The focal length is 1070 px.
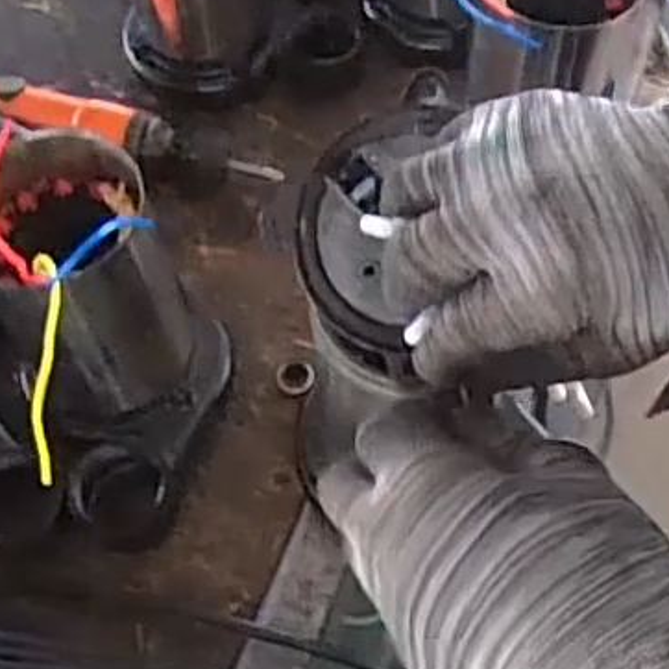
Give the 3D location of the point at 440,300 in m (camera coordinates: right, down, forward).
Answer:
(0.037, -0.012, 0.366)

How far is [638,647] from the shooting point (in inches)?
11.99

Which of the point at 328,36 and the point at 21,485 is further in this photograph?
the point at 328,36

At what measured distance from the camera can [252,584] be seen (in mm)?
585

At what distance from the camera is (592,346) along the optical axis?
1.200ft

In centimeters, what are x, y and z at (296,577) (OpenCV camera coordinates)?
(-2.1, 13.2, 58.0)

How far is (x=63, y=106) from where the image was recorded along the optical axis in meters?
0.720

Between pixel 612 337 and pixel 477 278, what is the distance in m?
0.050

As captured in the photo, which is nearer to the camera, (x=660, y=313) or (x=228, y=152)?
(x=660, y=313)

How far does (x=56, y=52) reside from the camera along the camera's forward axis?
78.8 centimetres

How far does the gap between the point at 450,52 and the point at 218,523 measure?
1.225 feet

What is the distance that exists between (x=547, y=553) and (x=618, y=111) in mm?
158

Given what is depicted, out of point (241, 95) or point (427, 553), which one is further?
point (241, 95)

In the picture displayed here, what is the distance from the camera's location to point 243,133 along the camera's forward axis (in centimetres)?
73.8

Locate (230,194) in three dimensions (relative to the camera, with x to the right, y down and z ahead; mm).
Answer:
(-70, -93, 710)

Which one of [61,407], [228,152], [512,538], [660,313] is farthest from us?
[228,152]

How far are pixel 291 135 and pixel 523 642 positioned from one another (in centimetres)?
48.4

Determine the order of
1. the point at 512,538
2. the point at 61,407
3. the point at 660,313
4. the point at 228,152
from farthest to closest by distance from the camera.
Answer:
the point at 228,152
the point at 61,407
the point at 660,313
the point at 512,538

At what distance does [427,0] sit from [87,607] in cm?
45.3

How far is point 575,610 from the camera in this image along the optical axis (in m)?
0.311

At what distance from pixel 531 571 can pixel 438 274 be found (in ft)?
0.335

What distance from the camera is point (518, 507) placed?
32.2 cm

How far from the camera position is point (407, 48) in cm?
74.0
